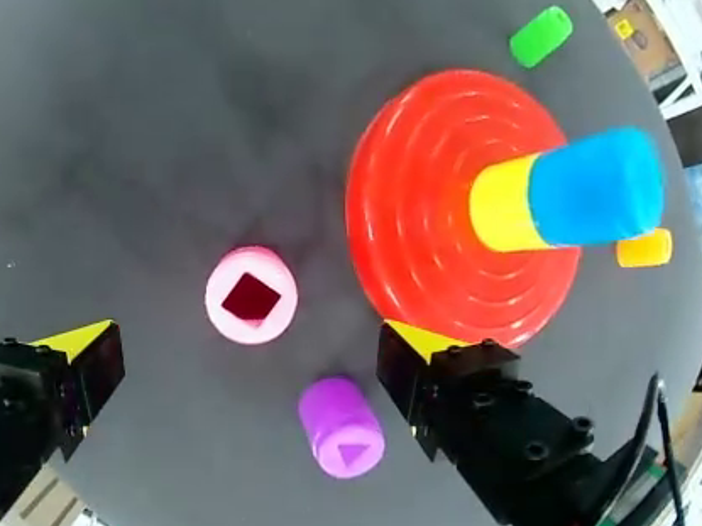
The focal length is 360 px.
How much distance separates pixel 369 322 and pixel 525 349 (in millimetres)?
123

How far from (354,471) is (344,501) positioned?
0.303 ft

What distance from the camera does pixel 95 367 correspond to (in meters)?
0.08

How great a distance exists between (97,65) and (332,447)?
241 millimetres

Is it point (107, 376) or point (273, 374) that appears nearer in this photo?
point (107, 376)

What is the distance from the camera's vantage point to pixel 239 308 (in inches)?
4.96

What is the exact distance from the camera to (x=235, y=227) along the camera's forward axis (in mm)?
175

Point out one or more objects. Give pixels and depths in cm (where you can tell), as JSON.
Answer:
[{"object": "orange cylinder", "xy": [641, 251]}, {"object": "green cylinder", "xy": [542, 36], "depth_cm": 19.2}, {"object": "yellow cylinder", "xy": [510, 200], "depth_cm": 15.2}, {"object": "purple cylinder", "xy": [339, 428], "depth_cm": 14.2}, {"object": "pink cylinder", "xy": [251, 296], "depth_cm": 12.7}]

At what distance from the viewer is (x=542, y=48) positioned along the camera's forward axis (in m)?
0.20

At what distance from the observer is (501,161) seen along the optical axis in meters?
0.19

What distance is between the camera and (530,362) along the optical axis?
0.23 m

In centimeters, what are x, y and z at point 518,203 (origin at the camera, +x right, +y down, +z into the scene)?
(7.6, -2.3, 14.7)

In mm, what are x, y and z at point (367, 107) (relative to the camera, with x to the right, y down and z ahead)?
(12, -87, 190)

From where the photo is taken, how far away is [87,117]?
5.87 inches

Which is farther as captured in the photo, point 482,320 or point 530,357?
point 530,357

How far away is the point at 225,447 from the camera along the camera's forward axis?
0.18 m

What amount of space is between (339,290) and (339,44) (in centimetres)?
14.3

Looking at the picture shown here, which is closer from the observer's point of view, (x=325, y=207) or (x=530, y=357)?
(x=325, y=207)
